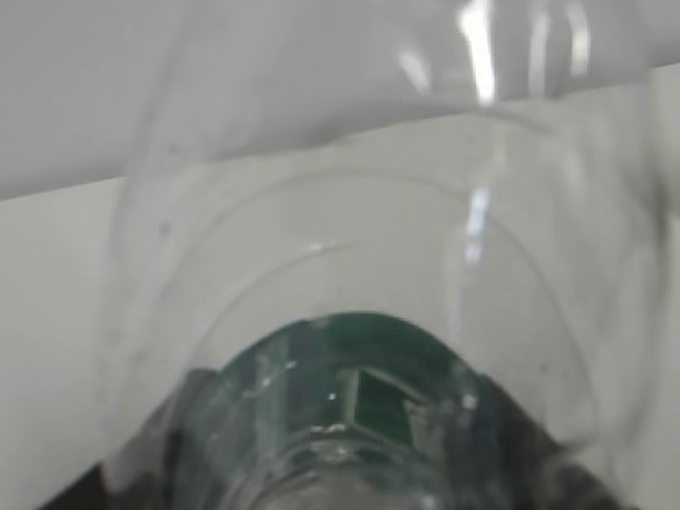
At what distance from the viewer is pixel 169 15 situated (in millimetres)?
269

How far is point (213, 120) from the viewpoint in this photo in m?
0.318

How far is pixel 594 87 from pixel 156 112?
27.5 cm

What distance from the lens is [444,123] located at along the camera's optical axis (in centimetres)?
36.0

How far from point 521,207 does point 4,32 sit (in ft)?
0.701

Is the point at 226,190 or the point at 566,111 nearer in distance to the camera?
the point at 226,190

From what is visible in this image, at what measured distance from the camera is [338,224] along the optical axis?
0.268 metres

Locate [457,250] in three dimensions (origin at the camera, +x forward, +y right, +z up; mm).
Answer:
(261, 46, 2)

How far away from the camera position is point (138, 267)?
23.3 cm

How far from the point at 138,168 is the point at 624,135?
0.834 feet

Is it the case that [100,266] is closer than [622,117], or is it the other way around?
[100,266]

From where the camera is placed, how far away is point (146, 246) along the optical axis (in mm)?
243

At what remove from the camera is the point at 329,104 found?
35.6 centimetres

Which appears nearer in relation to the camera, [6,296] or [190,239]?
[6,296]

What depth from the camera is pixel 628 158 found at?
13.40 inches

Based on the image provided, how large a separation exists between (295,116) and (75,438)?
0.211 meters

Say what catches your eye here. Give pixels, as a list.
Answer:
- clear bottle (374, 236)

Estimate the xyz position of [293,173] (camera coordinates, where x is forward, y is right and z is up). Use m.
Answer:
(0.298, -0.021, 0.036)
